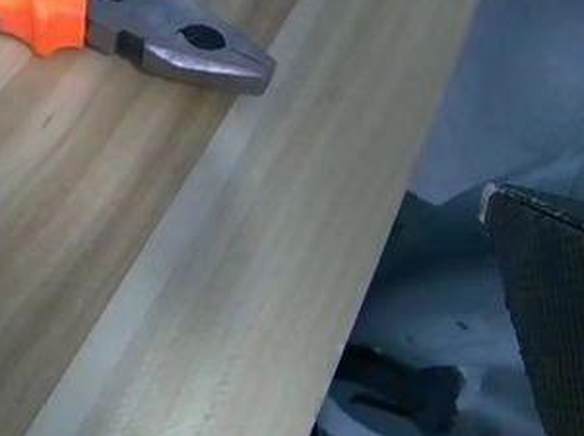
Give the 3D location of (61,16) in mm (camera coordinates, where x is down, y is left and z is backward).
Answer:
(-56, 64, -204)

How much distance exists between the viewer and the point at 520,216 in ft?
0.335

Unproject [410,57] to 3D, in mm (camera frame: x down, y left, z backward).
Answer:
(-53, -38, -256)

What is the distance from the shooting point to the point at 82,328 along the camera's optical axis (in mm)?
180

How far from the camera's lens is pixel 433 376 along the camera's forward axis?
48.9cm

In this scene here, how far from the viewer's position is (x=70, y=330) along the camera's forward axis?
0.586 ft

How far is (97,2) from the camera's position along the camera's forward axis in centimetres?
21.0

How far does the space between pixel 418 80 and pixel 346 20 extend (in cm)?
3.1

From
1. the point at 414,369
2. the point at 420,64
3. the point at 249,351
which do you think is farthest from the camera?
the point at 414,369

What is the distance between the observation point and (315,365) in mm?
194

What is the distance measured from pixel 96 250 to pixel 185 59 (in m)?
0.059

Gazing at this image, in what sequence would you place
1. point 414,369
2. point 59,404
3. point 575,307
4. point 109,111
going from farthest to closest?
point 414,369, point 109,111, point 59,404, point 575,307

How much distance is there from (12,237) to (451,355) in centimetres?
32.1

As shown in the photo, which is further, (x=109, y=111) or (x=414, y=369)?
(x=414, y=369)

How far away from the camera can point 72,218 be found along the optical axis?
0.633ft

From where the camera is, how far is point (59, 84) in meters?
0.212

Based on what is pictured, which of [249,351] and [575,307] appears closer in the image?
[575,307]

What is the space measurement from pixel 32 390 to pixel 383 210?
4.24 inches

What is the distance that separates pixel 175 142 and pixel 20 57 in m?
0.053

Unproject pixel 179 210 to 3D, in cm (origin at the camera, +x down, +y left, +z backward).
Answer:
(-0.2, 3.0, -20.3)

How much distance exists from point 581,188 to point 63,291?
0.818ft

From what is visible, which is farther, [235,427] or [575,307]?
[235,427]

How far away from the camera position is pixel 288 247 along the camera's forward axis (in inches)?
8.18
